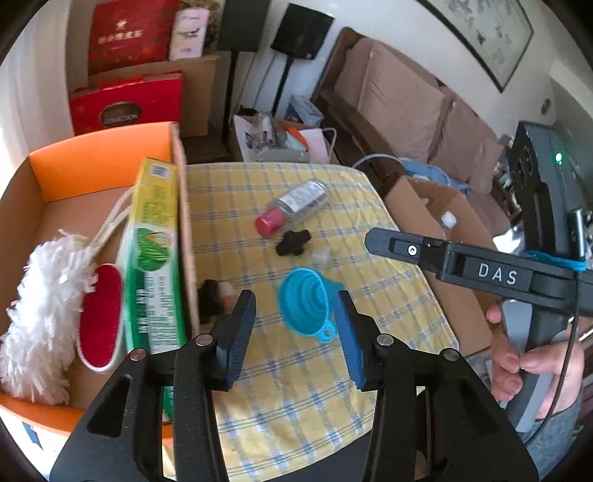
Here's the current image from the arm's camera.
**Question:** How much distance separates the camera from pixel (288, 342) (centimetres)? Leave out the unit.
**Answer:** 21.5

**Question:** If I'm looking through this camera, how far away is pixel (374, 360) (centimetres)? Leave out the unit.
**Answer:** 6.7

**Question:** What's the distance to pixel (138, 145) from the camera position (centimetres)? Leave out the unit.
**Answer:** 21.5

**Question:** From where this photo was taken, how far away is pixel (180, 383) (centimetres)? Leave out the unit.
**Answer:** 5.2

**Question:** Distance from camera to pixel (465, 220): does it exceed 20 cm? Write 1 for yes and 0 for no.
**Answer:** 1

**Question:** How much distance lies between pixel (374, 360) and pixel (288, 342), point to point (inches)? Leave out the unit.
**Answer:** 6.5

